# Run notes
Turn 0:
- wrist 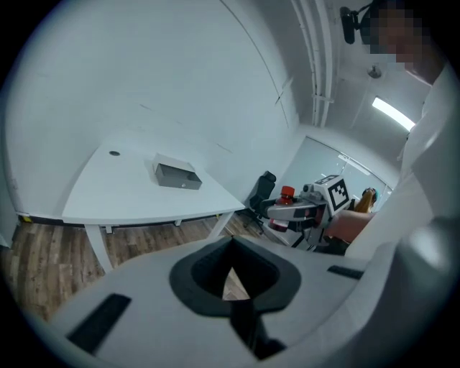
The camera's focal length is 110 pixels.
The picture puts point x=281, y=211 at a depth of 0.19 m.
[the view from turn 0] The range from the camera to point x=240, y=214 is 2.31 m.
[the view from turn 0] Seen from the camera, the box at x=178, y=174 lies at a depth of 0.63 m.
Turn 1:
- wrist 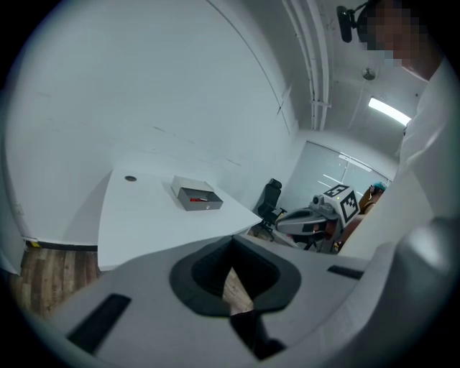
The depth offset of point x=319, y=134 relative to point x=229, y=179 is 0.74 m.
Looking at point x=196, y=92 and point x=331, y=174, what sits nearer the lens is point x=196, y=92.
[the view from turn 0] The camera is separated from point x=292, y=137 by 2.25 m.
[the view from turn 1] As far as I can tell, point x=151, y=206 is 0.39 m from the camera.
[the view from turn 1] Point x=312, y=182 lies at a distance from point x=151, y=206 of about 2.64 m.
